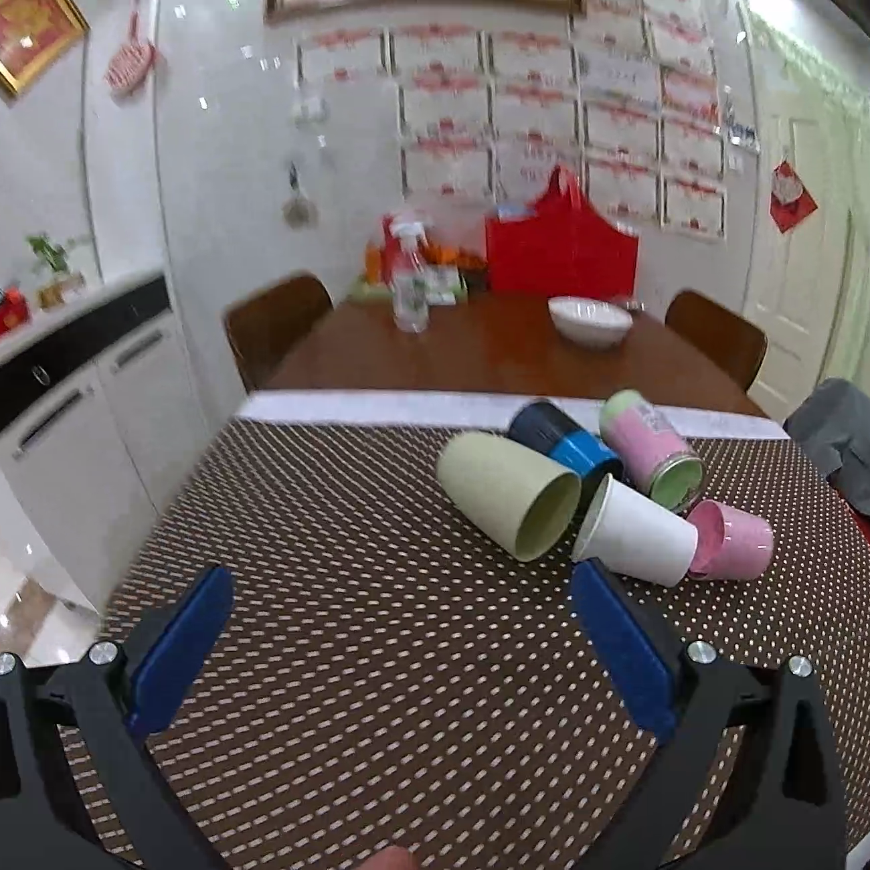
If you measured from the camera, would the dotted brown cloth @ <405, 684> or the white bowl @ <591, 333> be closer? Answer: dotted brown cloth
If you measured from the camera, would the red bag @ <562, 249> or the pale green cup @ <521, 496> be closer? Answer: pale green cup
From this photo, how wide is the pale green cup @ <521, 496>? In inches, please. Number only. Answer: 2.9
